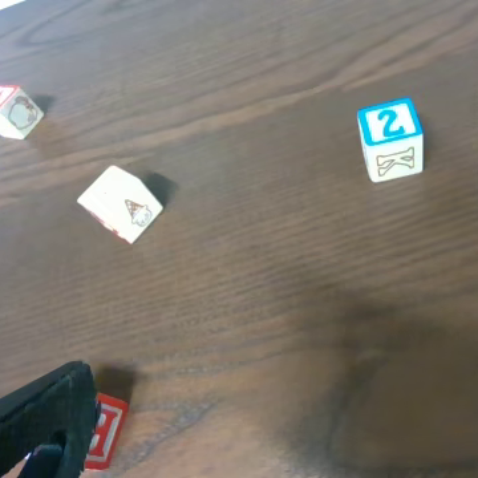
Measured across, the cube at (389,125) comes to 1.2 inches.
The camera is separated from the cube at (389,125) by 8.8 inches.
